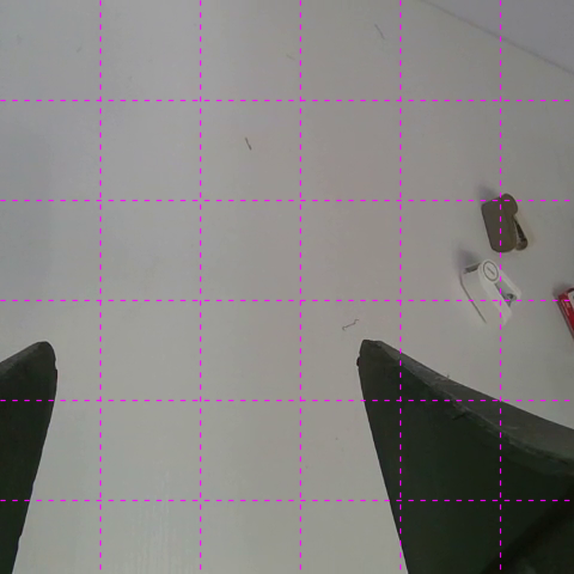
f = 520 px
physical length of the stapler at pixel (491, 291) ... 6.4 cm
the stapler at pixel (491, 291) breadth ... 4.5 cm
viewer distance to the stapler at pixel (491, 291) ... 52.0 cm
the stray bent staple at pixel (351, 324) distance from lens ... 46.2 cm
